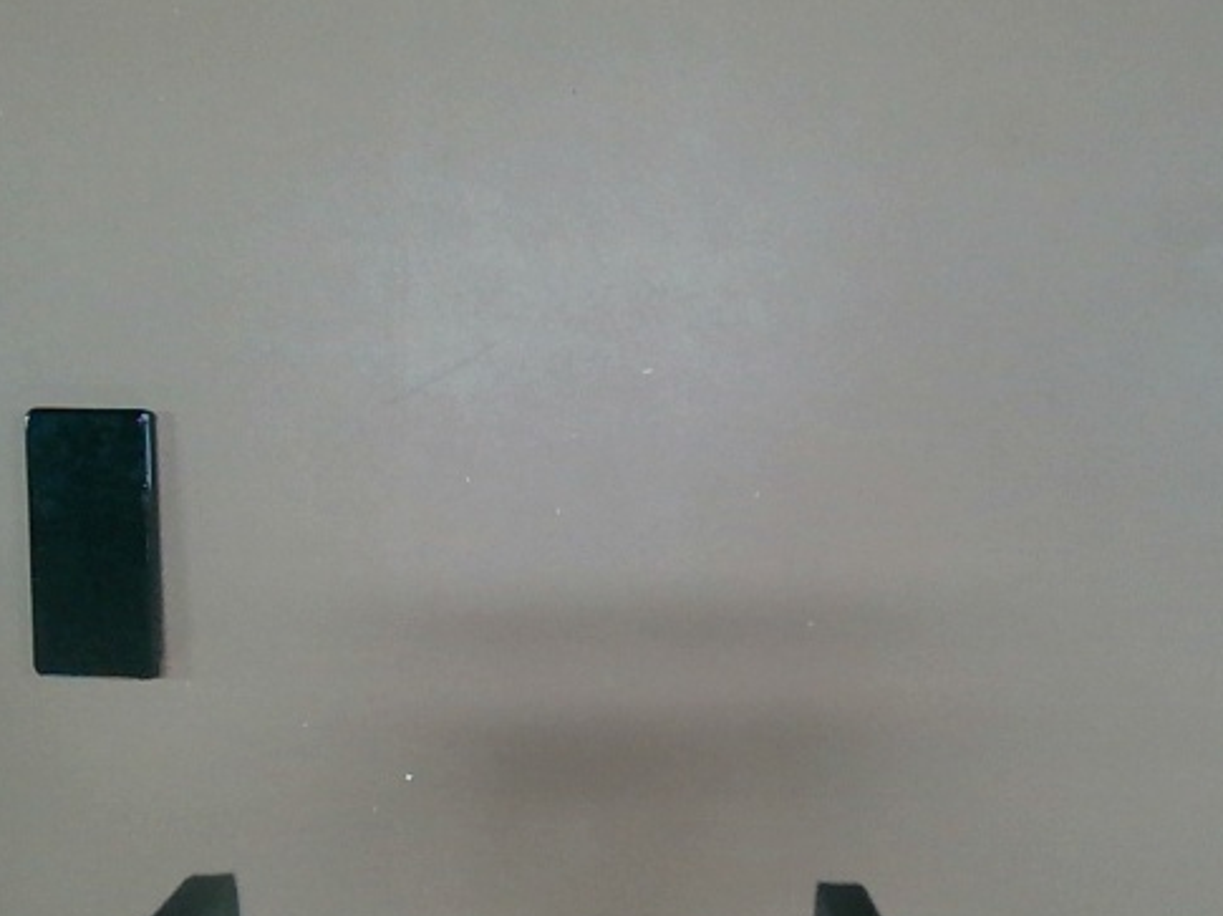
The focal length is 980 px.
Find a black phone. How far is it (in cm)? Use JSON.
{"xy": [94, 458], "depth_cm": 55.6}
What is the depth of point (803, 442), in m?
0.563
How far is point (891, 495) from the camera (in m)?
0.566
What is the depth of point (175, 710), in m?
0.581
